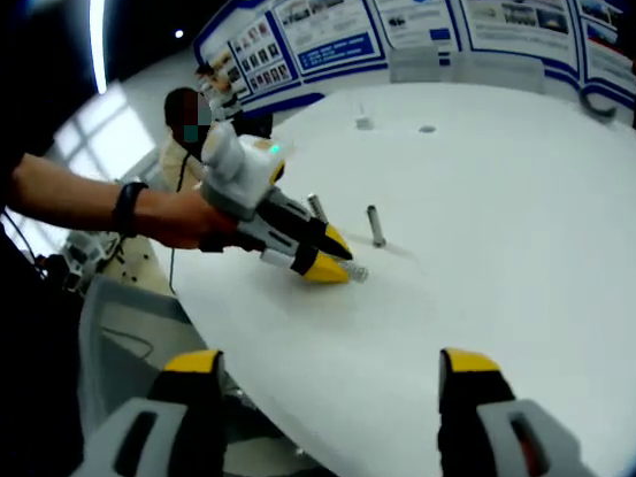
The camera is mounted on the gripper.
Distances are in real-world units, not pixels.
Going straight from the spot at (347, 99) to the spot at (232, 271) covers 911 millimeters.
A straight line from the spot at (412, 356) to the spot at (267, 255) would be 168 millimeters long.
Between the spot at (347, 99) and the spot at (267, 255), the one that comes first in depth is the spot at (267, 255).
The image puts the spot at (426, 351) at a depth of 185 millimeters.
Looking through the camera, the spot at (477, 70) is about 655 millimeters away.
